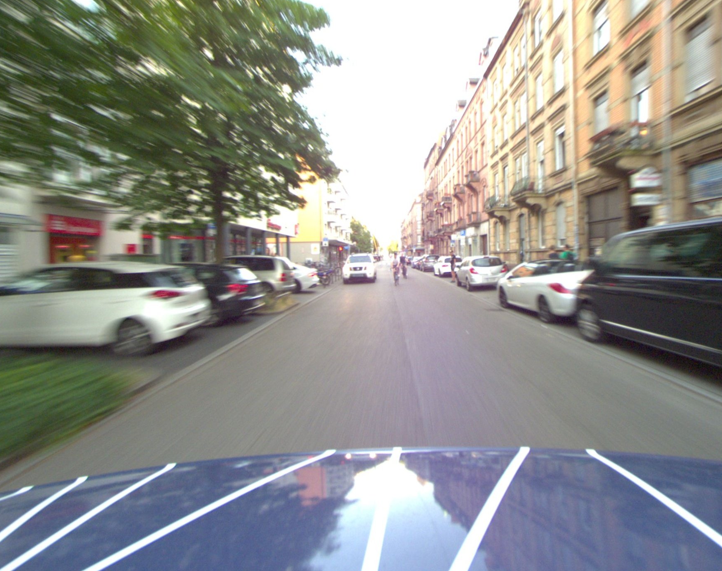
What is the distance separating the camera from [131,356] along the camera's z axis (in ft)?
20.5

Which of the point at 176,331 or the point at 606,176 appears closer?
the point at 176,331

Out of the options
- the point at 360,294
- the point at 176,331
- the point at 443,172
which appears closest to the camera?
the point at 176,331

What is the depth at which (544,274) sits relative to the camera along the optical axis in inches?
354

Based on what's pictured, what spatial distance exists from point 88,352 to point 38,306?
990 millimetres

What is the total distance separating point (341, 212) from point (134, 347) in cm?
6032

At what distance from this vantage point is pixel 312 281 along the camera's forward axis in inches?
658

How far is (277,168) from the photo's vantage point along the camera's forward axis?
9489 mm

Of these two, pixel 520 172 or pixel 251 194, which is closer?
pixel 251 194

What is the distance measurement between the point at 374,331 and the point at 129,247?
13548 mm

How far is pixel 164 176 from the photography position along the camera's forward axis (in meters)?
5.99

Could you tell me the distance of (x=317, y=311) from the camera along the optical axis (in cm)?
1194

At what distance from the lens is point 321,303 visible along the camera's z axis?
559 inches

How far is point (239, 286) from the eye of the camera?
29.1ft

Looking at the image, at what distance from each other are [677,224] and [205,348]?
488 inches

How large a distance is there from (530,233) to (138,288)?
19.4 metres

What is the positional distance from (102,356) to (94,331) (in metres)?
1.00

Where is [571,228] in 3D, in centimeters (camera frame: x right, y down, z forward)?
(949, -255, 1581)

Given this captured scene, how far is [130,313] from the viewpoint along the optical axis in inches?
247

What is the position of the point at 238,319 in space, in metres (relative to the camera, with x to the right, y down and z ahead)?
(-2.66, 0.72, 8.81)

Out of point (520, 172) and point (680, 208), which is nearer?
point (680, 208)

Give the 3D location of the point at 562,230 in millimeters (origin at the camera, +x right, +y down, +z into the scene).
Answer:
(9678, -2624, 16881)

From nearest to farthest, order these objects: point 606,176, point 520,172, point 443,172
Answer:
point 606,176 < point 520,172 < point 443,172
